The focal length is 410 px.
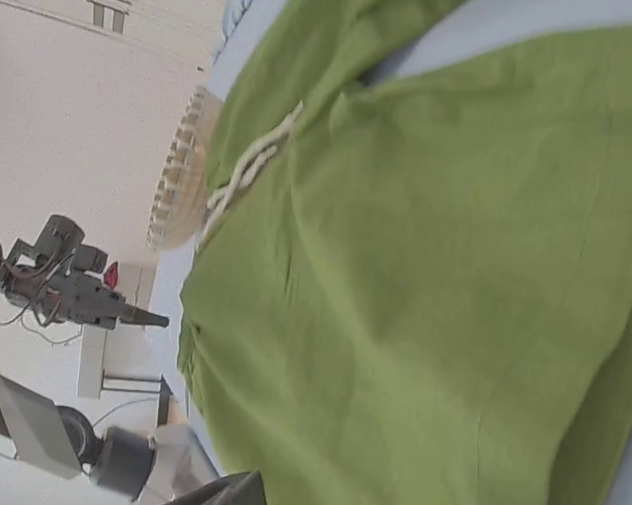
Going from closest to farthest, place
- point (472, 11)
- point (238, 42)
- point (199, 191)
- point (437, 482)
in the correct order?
point (437, 482)
point (472, 11)
point (199, 191)
point (238, 42)

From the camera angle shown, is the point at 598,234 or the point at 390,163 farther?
the point at 390,163

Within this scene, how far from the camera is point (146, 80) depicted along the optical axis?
253.8 centimetres

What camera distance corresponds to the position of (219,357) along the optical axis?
1.087ft

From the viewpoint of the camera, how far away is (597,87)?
0.111 meters

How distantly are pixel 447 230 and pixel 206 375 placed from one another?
0.271 meters

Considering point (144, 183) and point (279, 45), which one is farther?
point (144, 183)

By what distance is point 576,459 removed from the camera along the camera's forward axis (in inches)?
3.53

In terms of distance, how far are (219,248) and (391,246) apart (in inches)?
9.42

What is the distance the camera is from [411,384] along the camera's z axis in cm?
13.7

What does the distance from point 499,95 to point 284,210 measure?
0.178 meters

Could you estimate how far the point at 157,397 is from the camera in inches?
136.07

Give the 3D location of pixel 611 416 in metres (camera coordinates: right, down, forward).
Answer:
(0.076, 0.044, 0.085)

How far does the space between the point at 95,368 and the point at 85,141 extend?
1.640m

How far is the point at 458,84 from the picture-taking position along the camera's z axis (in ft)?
0.557

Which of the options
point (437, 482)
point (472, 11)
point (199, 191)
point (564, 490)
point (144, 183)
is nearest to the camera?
point (564, 490)

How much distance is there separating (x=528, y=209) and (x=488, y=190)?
0.022 m

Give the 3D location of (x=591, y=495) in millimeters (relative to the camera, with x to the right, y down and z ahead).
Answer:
(71, 68, 84)

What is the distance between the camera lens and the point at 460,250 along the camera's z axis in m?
0.149

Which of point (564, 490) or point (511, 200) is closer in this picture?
point (564, 490)

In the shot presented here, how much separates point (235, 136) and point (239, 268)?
0.414 ft

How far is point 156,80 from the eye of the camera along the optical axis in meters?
2.552

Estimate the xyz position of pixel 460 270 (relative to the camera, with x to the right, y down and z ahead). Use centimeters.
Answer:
(5.2, 0.6, 14.5)
